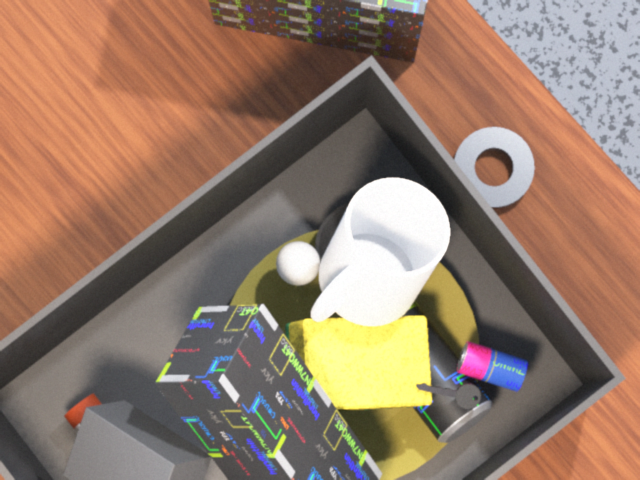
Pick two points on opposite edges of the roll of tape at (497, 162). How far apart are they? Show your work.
Actual size ≈ 6.5 cm
Endpoints: (474, 132), (523, 194)
Apparent size = √((523 - 474)² + (194 - 132)²) = 79 px
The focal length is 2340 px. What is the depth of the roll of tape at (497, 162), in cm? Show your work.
Distance = focal length · actual size / apparent size = 2340 · 6.5 / 79 = 192.5 cm
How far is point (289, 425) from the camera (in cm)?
171.2
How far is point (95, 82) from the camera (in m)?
1.941
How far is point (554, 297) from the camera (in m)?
1.704
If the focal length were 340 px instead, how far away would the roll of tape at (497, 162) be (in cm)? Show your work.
Distance = focal length · actual size / apparent size = 340 · 6.5 / 79 = 28.0 cm
